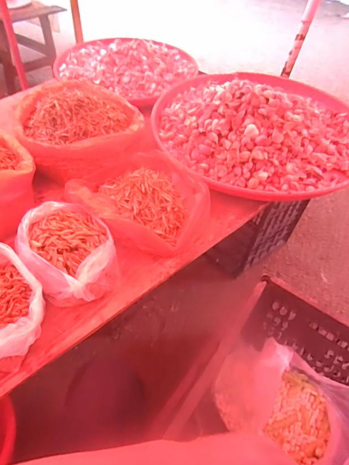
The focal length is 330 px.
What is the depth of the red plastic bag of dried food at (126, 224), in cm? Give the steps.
Endpoints: (72, 179), (181, 251)
Real span ≈ 30.1 cm
Span in the image = sqrt((181 - 72)^2 + (251 - 179)^2) = 131 px
Depth = focal length * real span / span in the image = 330 * 30.1 / 131 = 75.8 cm
